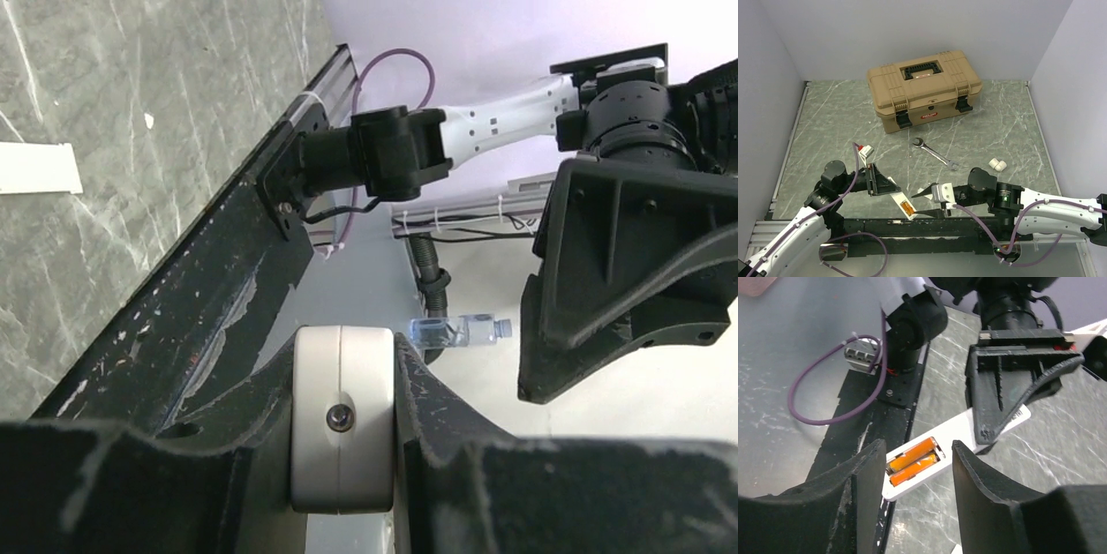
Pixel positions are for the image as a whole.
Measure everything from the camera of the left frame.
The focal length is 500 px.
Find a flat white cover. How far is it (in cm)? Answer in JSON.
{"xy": [16, 167], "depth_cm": 23.9}
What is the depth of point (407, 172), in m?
0.472
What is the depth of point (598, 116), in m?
0.297
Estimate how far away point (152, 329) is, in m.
0.312
